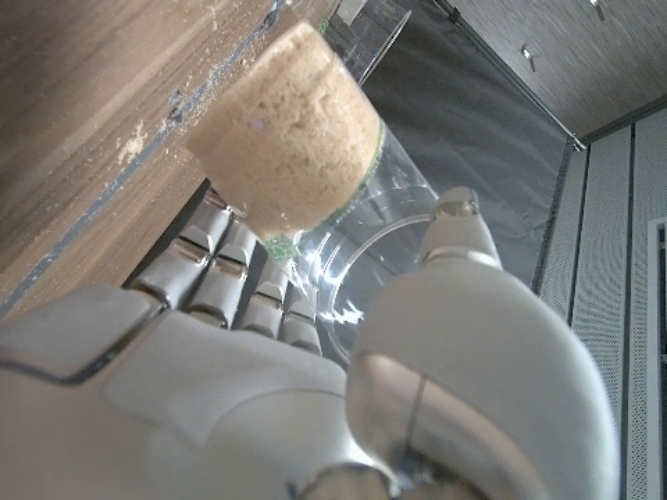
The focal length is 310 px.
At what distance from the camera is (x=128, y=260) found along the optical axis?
38.5cm

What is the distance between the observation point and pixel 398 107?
830 millimetres

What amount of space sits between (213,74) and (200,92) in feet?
0.06

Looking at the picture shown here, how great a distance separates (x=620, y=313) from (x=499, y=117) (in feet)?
3.47

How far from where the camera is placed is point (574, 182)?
208.6 centimetres

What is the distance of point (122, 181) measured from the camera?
237 millimetres

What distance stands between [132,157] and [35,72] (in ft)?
0.41

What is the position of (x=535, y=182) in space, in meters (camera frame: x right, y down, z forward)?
(0.610, -0.189, 1.043)

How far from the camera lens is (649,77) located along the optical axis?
6.222 feet

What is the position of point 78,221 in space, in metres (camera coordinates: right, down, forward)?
(-0.188, -0.020, 0.206)

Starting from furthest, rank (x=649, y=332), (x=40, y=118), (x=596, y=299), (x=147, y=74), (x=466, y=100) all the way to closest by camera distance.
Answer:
(x=596, y=299) > (x=649, y=332) > (x=466, y=100) > (x=147, y=74) > (x=40, y=118)

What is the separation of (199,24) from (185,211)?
0.35 meters

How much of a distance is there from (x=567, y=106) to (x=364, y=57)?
2.26 meters

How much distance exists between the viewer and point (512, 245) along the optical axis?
0.93m

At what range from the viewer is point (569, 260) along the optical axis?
1.80 meters

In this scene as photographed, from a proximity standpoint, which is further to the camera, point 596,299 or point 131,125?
point 596,299

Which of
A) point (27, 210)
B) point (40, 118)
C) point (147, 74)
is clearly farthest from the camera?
point (147, 74)

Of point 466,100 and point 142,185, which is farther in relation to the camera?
point 466,100

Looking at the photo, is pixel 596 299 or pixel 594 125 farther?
pixel 594 125

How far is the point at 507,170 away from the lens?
3.252 ft

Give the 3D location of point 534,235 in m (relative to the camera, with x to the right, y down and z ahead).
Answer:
(0.575, -0.037, 0.985)

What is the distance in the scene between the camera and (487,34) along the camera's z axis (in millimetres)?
1908

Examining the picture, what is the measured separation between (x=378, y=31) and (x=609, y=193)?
2.07 m
